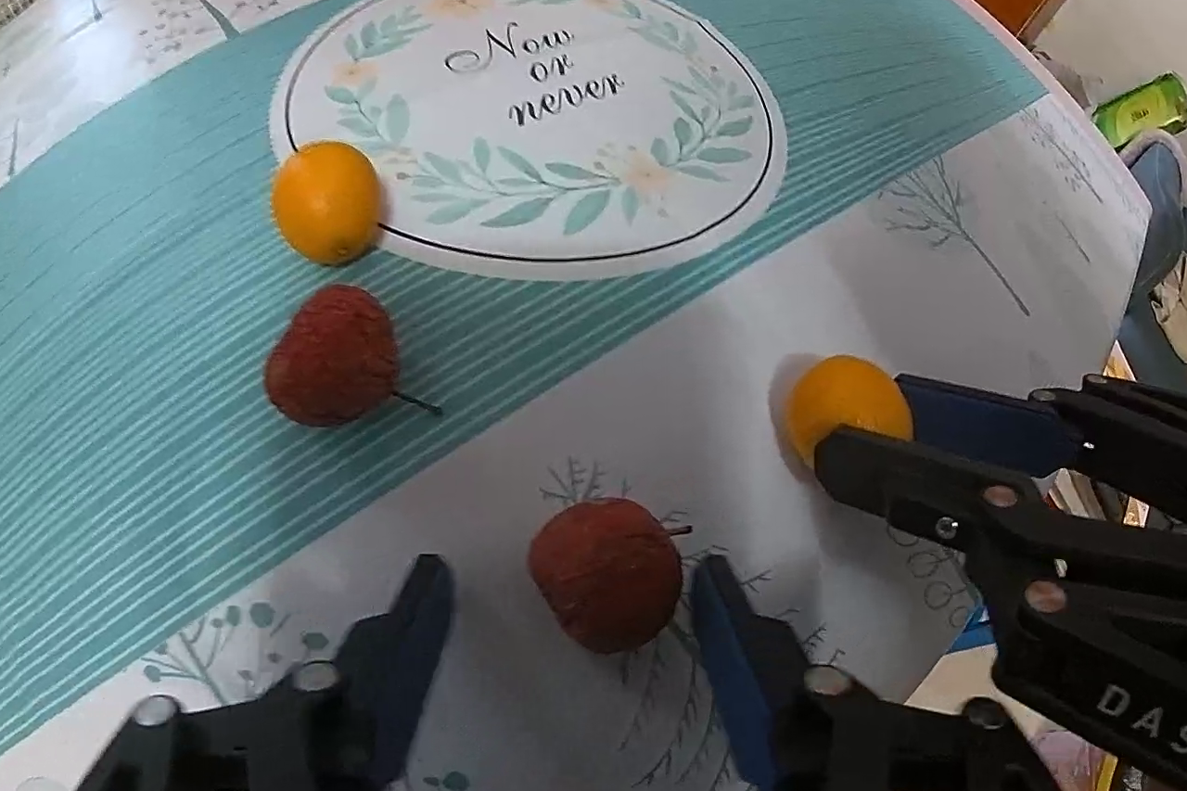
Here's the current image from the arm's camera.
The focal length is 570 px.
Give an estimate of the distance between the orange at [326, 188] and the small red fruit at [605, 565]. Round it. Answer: About 0.11 meters
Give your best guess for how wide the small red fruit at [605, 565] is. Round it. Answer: About 0.03 meters
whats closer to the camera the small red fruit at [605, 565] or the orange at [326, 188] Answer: The small red fruit
